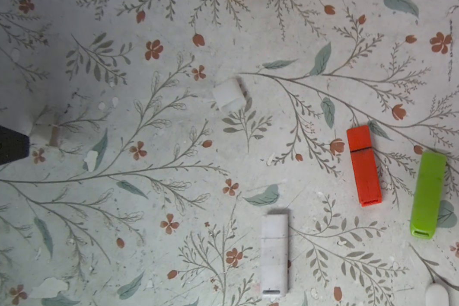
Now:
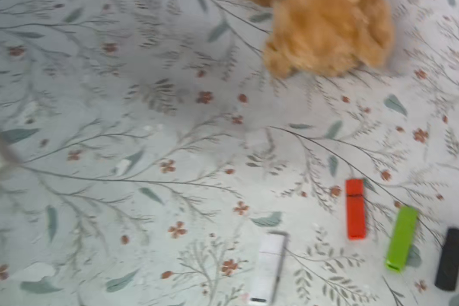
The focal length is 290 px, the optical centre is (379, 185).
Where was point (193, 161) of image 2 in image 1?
[164, 138]
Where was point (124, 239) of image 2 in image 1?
[119, 242]
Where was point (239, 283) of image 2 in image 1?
[248, 273]
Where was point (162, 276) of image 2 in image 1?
[168, 277]
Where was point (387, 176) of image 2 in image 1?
[401, 114]
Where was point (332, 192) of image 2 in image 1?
[333, 148]
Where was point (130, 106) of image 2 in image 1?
[75, 81]
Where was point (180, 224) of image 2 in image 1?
[170, 217]
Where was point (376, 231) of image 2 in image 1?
[395, 190]
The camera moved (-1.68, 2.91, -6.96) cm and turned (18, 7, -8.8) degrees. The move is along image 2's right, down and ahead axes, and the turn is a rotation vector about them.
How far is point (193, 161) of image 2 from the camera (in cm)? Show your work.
In image 1: (164, 138)
Lens distortion: small
Without the rotation = (164, 138) rotated by (-18, -7, 8.8) degrees = (113, 191)
Parallax in x = 113 - 193 = -80 px
Pixels from centre = 113 - 379 = -266 px
Depth = (focal length * move right - pixels from centre * move ahead) / parallax = (290 * (-1.68) - (-266) * (-6.96)) / (-80) = (-487.2 - 1851.36) / (-80) = -2338.56 / (-80) = 29.2 cm
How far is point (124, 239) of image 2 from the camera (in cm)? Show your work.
In image 1: (119, 242)
Lens distortion: small
Without the rotation = (119, 242) rotated by (-18, -7, 8.8) degrees = (-3, 306)
Parallax in x = -3 - 124 = -127 px
Pixels from centre = -3 - 379 = -382 px
Depth = (focal length * move right - pixels from centre * move ahead) / parallax = (290 * (-1.68) - (-382) * (-6.96)) / (-127) = (-487.2 - 2658.72) / (-127) = -3145.92 / (-127) = 24.8 cm
